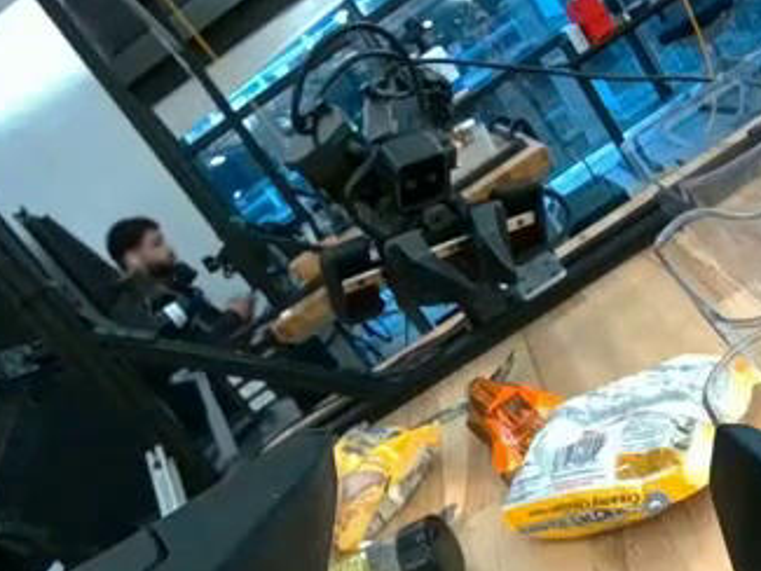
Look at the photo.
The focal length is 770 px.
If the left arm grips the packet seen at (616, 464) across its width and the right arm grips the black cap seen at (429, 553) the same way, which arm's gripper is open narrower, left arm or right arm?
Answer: Right arm
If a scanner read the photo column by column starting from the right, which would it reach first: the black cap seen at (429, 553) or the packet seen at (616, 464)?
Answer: The packet
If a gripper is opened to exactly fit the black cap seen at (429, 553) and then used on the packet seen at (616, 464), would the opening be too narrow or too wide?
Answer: Too narrow
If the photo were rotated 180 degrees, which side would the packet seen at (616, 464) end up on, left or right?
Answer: Left
